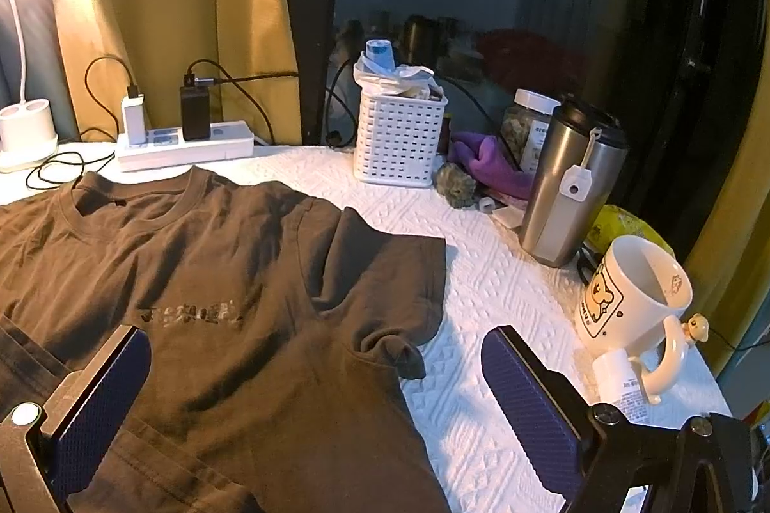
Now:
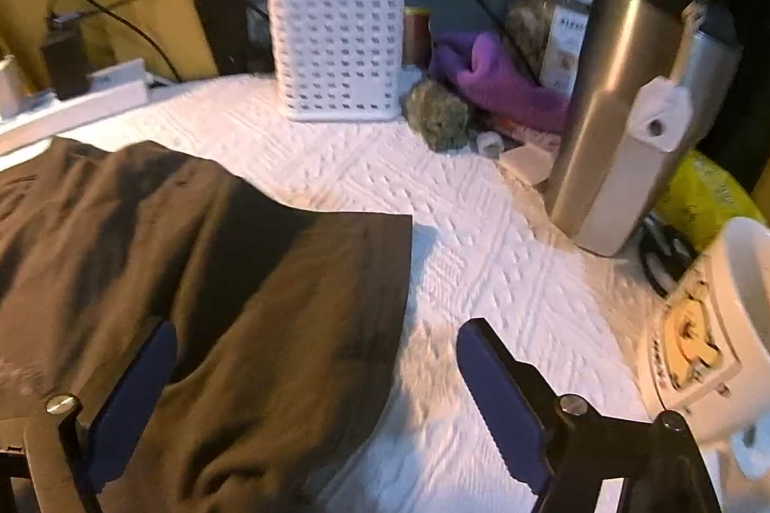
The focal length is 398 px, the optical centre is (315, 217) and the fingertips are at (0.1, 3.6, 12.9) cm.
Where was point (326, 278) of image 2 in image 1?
[403, 266]
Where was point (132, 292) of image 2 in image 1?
[293, 265]
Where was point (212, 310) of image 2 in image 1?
[344, 277]
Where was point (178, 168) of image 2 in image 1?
[301, 201]
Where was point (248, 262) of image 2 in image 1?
[359, 255]
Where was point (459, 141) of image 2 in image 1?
[468, 202]
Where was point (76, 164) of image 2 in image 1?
[217, 188]
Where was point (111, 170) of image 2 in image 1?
[259, 195]
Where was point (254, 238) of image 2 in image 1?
[361, 244]
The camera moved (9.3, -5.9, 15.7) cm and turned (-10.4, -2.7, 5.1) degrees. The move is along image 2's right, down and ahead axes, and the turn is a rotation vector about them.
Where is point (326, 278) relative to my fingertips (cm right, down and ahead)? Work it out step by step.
Match in image 1: (403, 266)
Lens distortion: small
Corrected for the turn = (403, 266) rotated by (10.4, 2.7, -5.1) degrees = (423, 185)
Disparity in x = 423 - 326 = 97 px
Pixels from centre = 423 - 315 = 108 px
Depth = (focal length · move right - pixels from centre · move ahead) / disparity = (398 · 9.3 - 108 · 15.7) / 97 = (3701.4 - 1695.6) / 97 = 2005.8 / 97 = 20.7 cm
Right of the camera = (x - centre x) · depth / focal length = (326 - 315) · 20.7 / 398 = 0.6 cm
Down from the camera = (y - centre y) · depth / focal length = (278 - 217) · 20.7 / 398 = 3.2 cm
From the fingertips = (right, down, depth) - fingertips = (0.6, 3.2, 20.7) - (0.1, 3.6, 12.9) = (0.5, -0.4, 7.8) cm
Would closing now pinch that exact spot? no
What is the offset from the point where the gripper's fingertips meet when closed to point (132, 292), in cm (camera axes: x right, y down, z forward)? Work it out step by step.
Match in image 1: (293, 265)
Lens distortion: too large to triangulate
Depth ≈ 18.5 cm
Right of the camera ≈ -9.3 cm
Down from the camera ≈ 3.8 cm
From the fingertips = (right, down, depth) - fingertips = (-9.3, 3.8, 18.5) - (0.1, 3.6, 12.9) = (-9.4, 0.2, 5.6) cm
Would closing now pinch that exact spot? no
